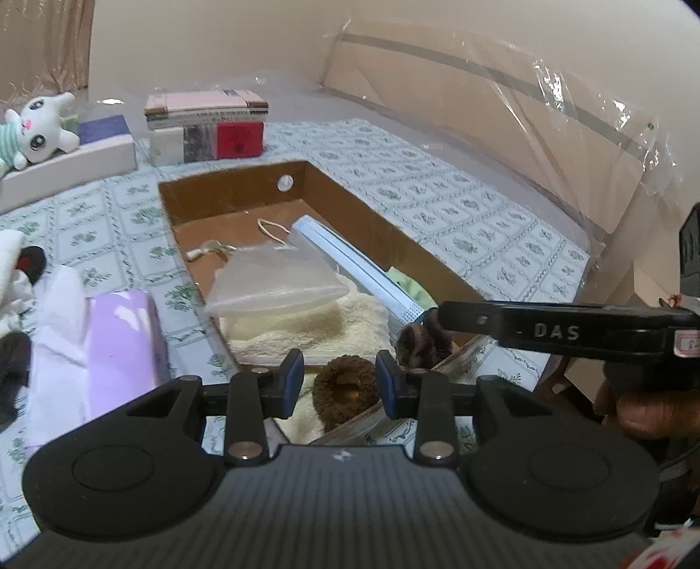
how far away is the surface at (296, 68) from the camera in this shot
(A) 303 centimeters
(B) 645 centimeters
(C) 143 centimeters

C

how far away is the purple tissue pack at (127, 341) from the camera in this shot
(A) 10 centimeters
(B) 53 centimeters
(C) 30 centimeters
(D) 17 centimeters

D

how far away is the surface at (160, 192) from the camera in this shot
(A) 31 centimeters
(B) 55 centimeters

A

